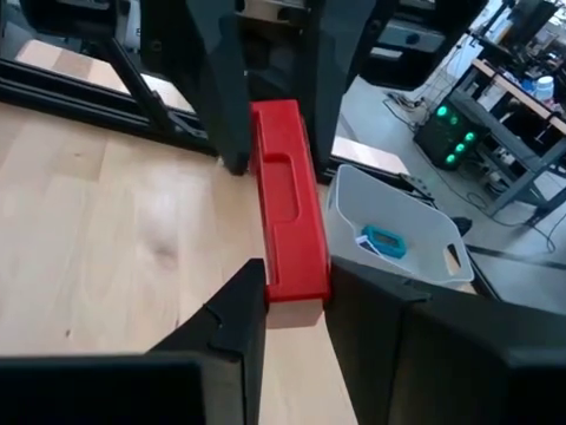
1. Can you estimate how far the red bar located at (284,213) is from the spot at (552,150)?
341.1 cm.
2. Checking: how far is the spot at (184,278) from my camera right now?
38.4 cm.
3. Can you tell if the spot at (184,280) is closer to the camera than the red bar located at (284,213)?
No.
